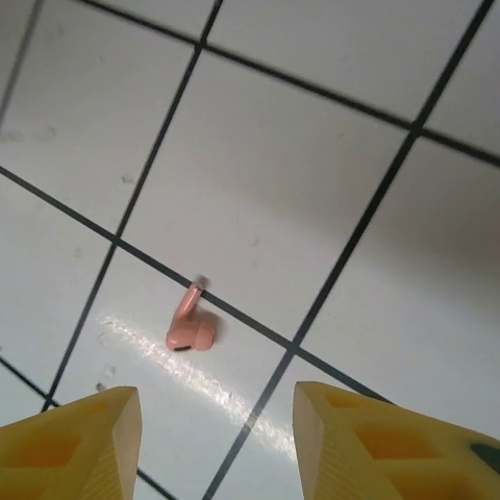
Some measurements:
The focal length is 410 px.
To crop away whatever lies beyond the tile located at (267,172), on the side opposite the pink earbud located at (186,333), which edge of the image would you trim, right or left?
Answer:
right
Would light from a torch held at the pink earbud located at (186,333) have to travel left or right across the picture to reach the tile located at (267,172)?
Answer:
right
